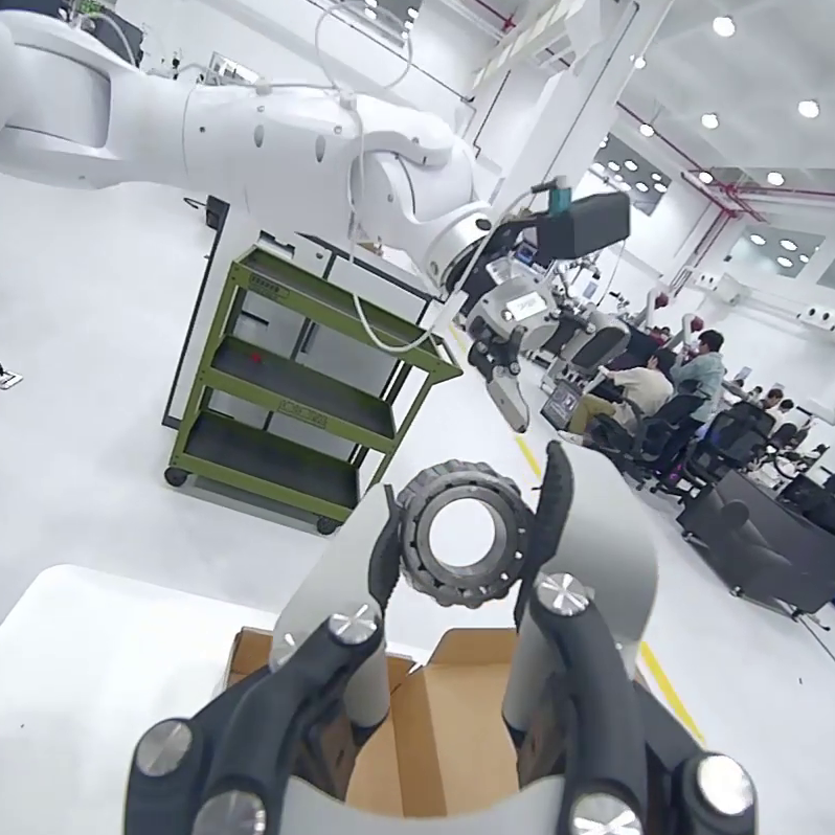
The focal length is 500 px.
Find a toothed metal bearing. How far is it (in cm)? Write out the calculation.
Location: (482, 582)
Edges: (465, 463), (465, 605)
Size in pixels = 605 - 463 = 142 px
Actual size ≈ 3.5 cm
Distance = focal length · actual size / size in pixels = 500 · 3.5 / 142 = 12.3 cm
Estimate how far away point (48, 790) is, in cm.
39.3
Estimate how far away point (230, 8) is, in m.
5.057
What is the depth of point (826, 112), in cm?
424.1
